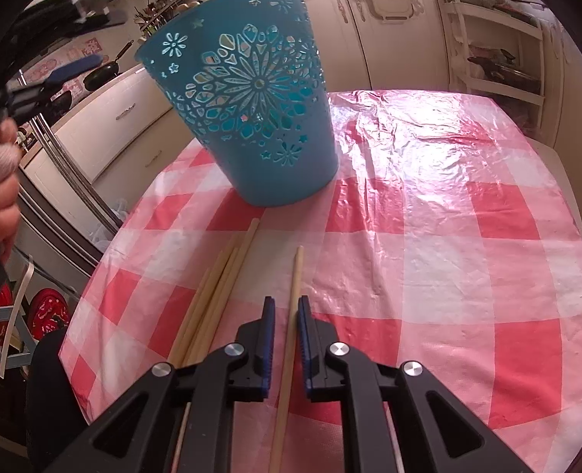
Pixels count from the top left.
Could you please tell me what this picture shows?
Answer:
A black two-fingered gripper is positioned over thin wooden sticks on a red and white checked tablecloth, with a teal container decorated with floral cut-outs nearby.
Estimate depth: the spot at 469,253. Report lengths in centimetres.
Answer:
I'd say 11.3 centimeters.
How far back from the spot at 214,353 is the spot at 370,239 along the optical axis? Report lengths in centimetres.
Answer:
7.0 centimeters farther.
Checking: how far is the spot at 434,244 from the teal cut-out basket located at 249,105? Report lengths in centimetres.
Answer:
13.7 centimeters or so.
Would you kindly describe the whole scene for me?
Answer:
A table covered with a shiny red and white checked cloth holds several thin wooden sticks and a teal container with a floral cut-out pattern. A black gripper reaches in from the bottom of the view, and part of another dark device appears at the upper left. Pale cabinets and some dark pans can be seen in the background.
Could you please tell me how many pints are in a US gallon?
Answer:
Eight pints.
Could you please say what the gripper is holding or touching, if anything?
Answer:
The gripper's fingers are on either side of a thin wooden stick, but it isn't clear whether they are touching it.
